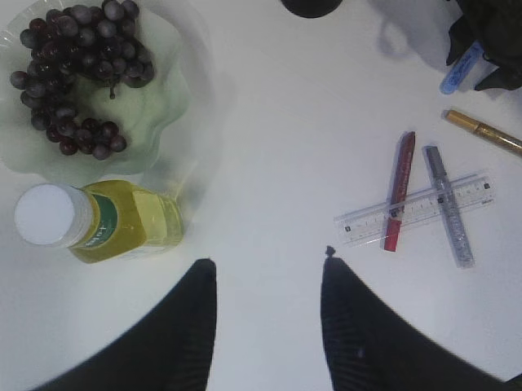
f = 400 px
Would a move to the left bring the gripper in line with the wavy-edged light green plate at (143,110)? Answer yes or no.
yes
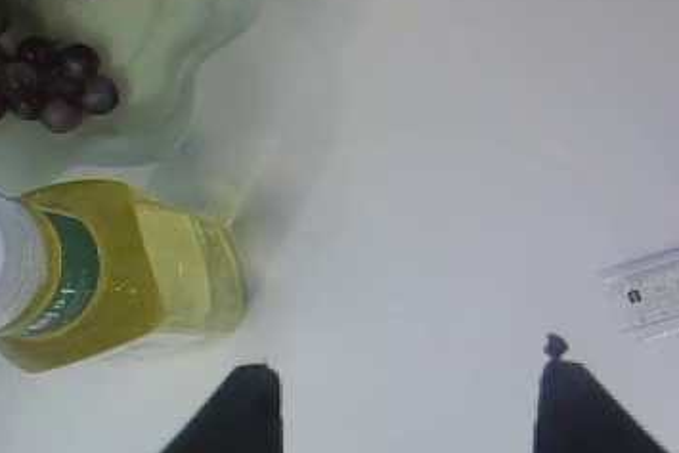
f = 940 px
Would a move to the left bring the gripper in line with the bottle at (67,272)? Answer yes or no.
yes
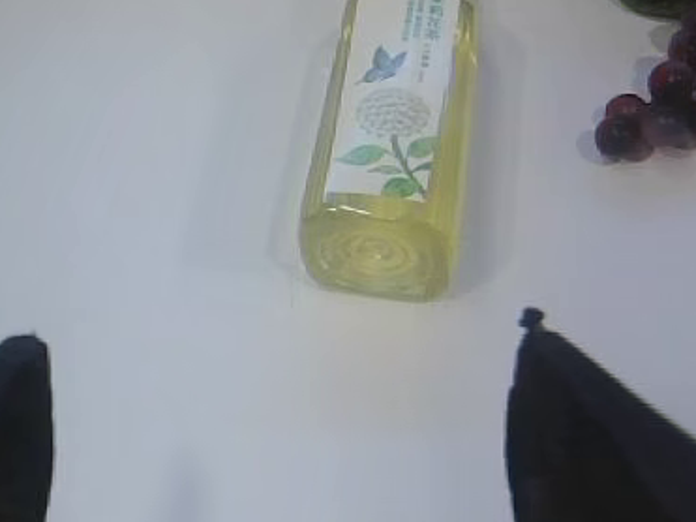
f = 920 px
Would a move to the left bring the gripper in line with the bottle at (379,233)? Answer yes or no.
no
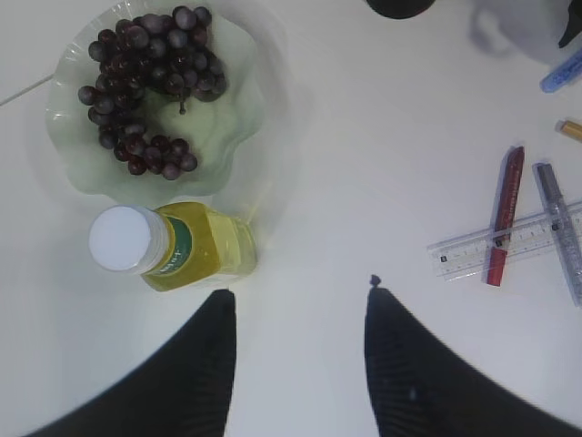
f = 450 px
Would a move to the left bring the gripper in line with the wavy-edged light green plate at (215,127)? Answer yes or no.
yes
